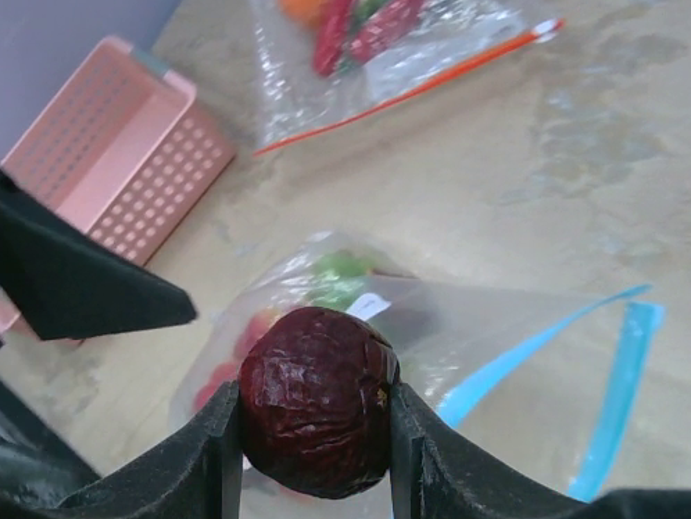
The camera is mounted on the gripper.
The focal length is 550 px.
- Who's closer to the camera, the dark purple fruit or the pink basket?
= dark purple fruit
- Test: the dark purple fruit width greater than 7 cm? Yes or no?
= no
- Range to the bag @ x=518, y=369, in cm? No need to be exact.
= 37
